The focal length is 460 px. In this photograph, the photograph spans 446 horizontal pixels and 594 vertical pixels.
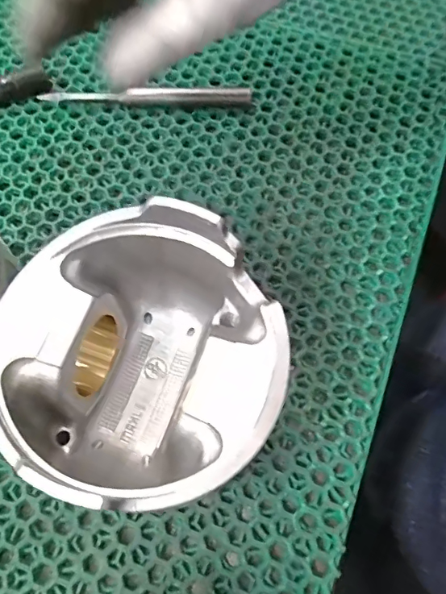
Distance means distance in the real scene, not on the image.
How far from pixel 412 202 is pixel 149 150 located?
0.175 meters

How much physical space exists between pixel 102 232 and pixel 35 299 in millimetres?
38

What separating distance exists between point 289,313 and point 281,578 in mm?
143

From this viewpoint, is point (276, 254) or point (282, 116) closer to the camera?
point (276, 254)

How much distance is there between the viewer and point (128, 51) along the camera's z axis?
8.36 inches

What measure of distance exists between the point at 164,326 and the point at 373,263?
0.462ft

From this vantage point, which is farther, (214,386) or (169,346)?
(169,346)

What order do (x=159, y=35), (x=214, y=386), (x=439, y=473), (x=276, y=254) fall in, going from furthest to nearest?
(x=439, y=473), (x=276, y=254), (x=159, y=35), (x=214, y=386)

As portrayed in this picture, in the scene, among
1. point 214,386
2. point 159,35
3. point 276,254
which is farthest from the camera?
point 276,254

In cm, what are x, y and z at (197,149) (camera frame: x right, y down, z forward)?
(-1.9, -9.7, 32.8)

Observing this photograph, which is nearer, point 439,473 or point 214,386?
point 214,386

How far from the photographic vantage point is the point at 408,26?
401mm

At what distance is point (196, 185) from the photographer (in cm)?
31.3

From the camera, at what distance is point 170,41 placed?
208mm

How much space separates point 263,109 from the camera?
13.63 inches

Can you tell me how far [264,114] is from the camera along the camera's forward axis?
34.5 cm

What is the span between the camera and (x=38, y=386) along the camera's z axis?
0.167m

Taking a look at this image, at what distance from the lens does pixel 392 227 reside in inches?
12.09

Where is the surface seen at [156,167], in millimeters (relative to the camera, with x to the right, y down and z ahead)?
(-45, -84, 318)

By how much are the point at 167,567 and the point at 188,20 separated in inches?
9.54

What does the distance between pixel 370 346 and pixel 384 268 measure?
0.169ft

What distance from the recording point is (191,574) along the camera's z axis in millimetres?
208

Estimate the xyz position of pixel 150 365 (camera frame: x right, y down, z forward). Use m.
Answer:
(-0.036, 0.035, 0.224)
